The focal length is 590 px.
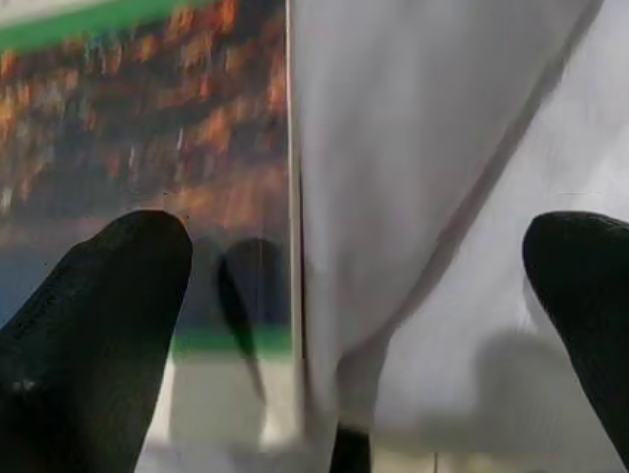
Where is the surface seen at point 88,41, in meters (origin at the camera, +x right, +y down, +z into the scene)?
(-0.058, -0.050, 0.149)

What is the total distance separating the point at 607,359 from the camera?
0.082 metres

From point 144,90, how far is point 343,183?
58mm

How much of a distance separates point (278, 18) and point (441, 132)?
42 mm

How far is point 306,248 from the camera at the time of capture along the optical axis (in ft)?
0.367

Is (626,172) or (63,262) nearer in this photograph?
(63,262)

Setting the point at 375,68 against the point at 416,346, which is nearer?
the point at 375,68

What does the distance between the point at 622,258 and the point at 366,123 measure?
50 mm

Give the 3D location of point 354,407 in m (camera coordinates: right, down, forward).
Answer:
(0.010, 0.043, 0.152)

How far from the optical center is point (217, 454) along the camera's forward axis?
131 millimetres

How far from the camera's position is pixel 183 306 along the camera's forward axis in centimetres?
12.4

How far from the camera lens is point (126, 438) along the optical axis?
77 mm

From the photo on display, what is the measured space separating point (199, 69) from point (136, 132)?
0.070 ft

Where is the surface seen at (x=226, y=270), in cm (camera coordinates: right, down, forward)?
(-1.8, 0.7, 12.0)

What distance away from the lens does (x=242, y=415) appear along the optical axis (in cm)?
12.2

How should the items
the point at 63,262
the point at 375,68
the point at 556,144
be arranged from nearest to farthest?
the point at 63,262
the point at 375,68
the point at 556,144

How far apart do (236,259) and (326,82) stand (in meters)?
0.039

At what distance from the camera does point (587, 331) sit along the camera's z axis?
89 mm

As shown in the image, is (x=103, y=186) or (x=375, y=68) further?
(x=103, y=186)

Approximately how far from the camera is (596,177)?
5.13 inches

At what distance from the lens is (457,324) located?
0.142 meters

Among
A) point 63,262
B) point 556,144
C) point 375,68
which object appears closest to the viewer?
point 63,262

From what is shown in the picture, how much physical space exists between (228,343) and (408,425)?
6.3 centimetres
